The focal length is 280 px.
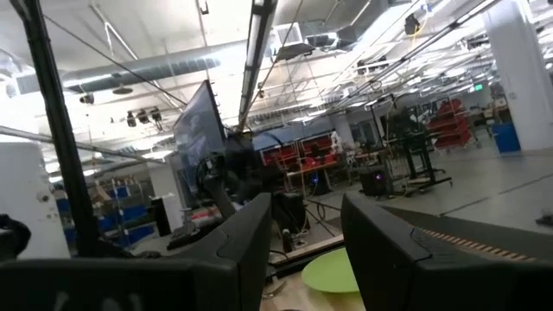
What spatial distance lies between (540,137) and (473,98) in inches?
54.49

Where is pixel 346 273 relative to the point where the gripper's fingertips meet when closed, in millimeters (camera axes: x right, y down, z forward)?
(145, 257, 559)

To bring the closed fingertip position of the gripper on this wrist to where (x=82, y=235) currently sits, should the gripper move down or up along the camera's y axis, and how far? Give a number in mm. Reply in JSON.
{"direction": "down", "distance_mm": 171}

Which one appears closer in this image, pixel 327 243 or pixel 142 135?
pixel 327 243

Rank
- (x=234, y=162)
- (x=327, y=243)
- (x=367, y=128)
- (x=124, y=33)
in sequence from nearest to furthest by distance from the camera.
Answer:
(x=234, y=162) < (x=327, y=243) < (x=124, y=33) < (x=367, y=128)

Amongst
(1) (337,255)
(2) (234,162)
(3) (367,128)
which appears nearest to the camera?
(2) (234,162)

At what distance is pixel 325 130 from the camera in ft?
17.497

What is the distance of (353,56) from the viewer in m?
5.274

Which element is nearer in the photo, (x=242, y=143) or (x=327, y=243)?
(x=242, y=143)

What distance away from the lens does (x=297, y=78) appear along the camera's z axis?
5301 mm

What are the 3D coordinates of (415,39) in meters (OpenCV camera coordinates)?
(2.381, -2.108, 4.940)

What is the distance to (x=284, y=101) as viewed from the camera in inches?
207.40

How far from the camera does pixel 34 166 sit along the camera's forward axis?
3868 millimetres

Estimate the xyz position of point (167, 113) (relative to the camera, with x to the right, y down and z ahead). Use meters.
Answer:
(-2.012, -0.785, 4.943)

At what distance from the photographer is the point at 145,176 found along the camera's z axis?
4.744 meters

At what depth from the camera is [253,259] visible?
0.071 meters

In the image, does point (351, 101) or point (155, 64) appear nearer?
point (155, 64)

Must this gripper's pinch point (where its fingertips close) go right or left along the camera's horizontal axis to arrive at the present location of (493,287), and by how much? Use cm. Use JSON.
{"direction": "right", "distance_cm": 2.0}

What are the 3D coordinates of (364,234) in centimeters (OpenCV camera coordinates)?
(2.4, 2.2, 8.2)

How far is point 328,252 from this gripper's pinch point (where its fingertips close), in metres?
0.731

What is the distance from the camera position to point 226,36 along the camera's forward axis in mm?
3777

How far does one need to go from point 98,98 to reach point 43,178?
54.10 inches

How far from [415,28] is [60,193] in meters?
5.800

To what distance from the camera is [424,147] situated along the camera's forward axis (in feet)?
16.547

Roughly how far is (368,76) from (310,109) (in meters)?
1.281

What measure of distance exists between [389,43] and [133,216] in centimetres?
527.9

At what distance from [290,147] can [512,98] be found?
3614 mm
